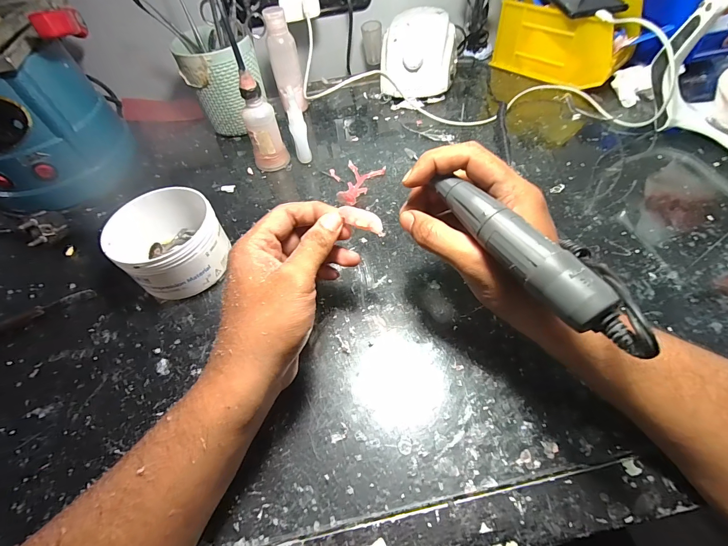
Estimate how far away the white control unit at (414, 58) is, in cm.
50.7
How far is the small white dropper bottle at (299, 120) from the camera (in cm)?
40.7
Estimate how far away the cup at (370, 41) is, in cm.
53.4
